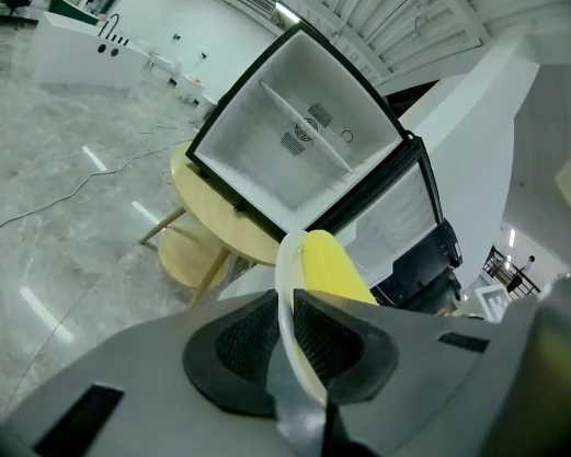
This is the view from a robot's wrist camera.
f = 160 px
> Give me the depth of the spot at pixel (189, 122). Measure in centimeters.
218.4
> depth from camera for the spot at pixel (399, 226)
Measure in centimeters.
48.9
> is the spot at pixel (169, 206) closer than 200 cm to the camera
Yes.
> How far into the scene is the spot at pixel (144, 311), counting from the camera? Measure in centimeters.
62.1
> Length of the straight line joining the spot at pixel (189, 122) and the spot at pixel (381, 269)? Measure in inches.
125.5
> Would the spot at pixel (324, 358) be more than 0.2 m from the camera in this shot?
No.
